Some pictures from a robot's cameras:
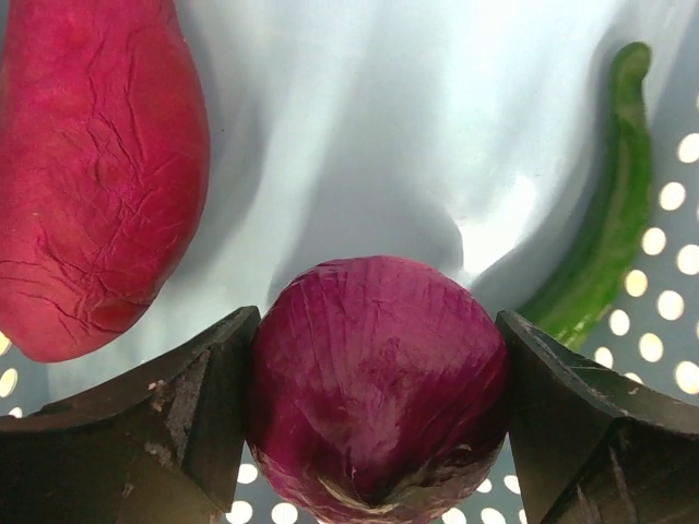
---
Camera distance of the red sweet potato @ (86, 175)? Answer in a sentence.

In this image, the depth of the red sweet potato @ (86, 175) is roughly 0.108m.

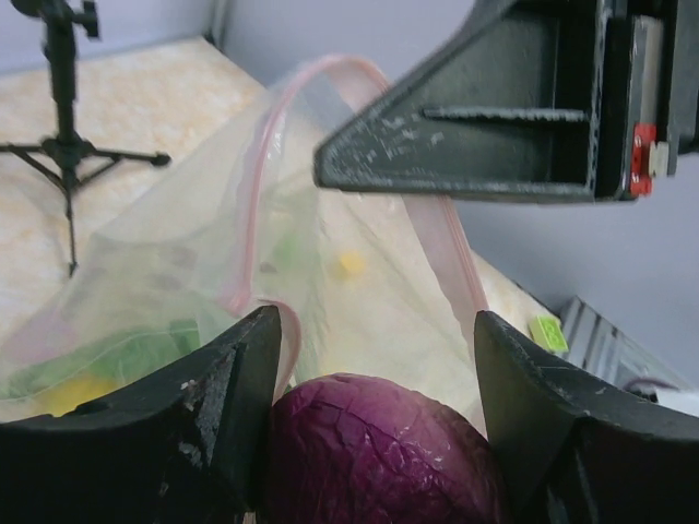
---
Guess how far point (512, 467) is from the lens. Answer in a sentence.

The depth of point (512, 467) is 0.102m.

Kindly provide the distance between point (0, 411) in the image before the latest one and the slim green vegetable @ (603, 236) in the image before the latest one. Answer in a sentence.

The straight-line distance between point (0, 411) in the image before the latest one and the slim green vegetable @ (603, 236) in the image before the latest one is 0.196m.

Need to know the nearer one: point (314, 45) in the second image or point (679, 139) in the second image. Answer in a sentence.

Between point (314, 45) in the second image and point (679, 139) in the second image, the one that comes first in depth is point (679, 139) in the second image.

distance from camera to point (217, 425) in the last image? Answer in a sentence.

Point (217, 425) in the last image sits 0.092m from the camera.

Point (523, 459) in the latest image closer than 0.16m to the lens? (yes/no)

yes

